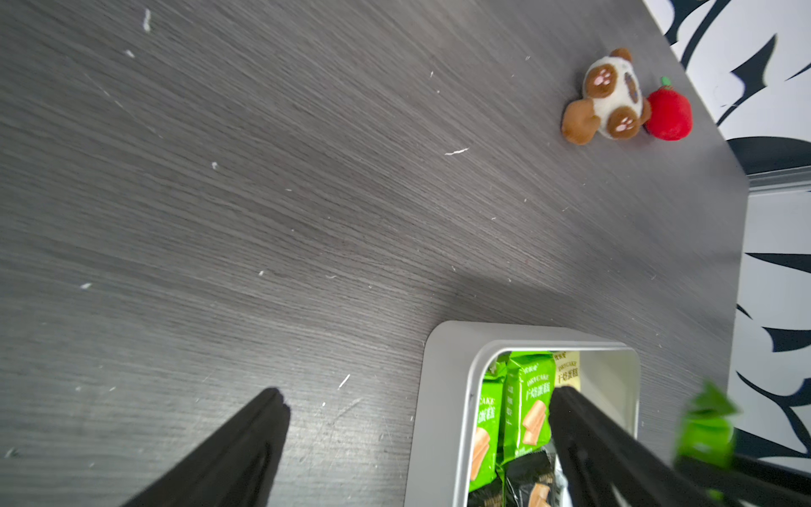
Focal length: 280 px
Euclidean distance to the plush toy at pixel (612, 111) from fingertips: 325 mm
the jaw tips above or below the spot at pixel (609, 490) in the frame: above
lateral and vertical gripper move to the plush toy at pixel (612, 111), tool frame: 202 mm to the right and 73 mm up
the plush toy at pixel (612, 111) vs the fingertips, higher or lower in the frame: higher
